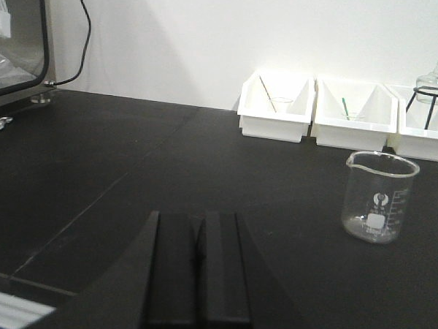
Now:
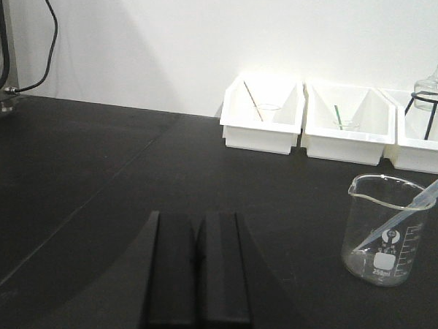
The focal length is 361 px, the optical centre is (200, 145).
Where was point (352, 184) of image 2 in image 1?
[350, 158]
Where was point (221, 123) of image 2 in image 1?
[238, 113]
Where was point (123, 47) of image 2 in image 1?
[149, 45]
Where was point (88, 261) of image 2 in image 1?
[130, 217]
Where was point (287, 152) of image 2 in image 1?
[298, 140]
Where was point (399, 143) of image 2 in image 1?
[400, 132]
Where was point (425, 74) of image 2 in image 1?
[427, 70]
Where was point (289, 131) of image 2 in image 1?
[300, 121]
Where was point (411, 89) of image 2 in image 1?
[414, 84]
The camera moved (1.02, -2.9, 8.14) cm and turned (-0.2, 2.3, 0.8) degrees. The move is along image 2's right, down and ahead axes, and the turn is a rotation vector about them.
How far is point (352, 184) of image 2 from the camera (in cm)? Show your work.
Same point in image 1: (350, 158)
Lens distortion: small
Corrected for the turn = (350, 158) rotated by (0.2, -2.3, -0.8) degrees = (333, 155)
Disparity in y = 155 - 184 = -29 px
Pixels from centre = 155 - 145 = 10 px
Depth = (focal length × move down - pixels from centre × move ahead) / disparity = (361 × (-2.9) - 10 × 8.14) / (-29) = (-1046.9 - 81.4) / (-29) = -1128.3 / (-29) = 38.9 cm
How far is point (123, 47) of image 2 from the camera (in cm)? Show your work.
Same point in image 1: (149, 45)
Lens distortion: small
Corrected for the turn = (149, 45) rotated by (0.2, -2.3, -0.8) degrees = (133, 44)
Disparity in x = 133 - 123 = 10 px
Pixels from centre = 133 - 200 = -67 px
Depth = (focal length × move right - pixels from centre × move ahead) / disparity = (361 × 1.02 - (-67) × 8.14) / 10 = (368.22 - (-545.38)) / 10 = 913.6 / 10 = 91.4 cm
